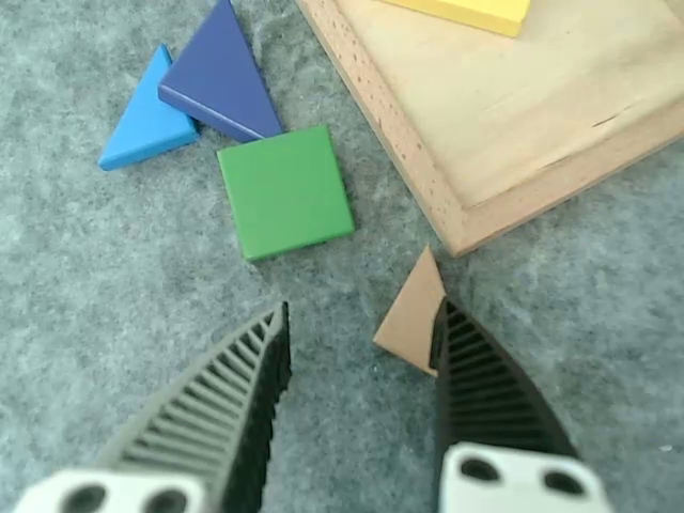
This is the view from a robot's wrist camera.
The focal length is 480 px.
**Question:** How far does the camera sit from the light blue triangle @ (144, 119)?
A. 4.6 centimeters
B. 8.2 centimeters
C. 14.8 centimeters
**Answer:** C.

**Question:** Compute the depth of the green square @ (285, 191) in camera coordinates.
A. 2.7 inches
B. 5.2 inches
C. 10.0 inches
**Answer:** B.

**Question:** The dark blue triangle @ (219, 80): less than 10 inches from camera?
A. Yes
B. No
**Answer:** A.

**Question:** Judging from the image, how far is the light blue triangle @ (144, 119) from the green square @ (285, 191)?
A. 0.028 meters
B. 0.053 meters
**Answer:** B.

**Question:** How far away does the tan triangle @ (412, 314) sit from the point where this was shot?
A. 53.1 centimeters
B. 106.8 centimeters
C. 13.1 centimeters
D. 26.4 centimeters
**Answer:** C.

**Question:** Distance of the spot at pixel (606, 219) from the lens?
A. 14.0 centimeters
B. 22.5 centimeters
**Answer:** A.

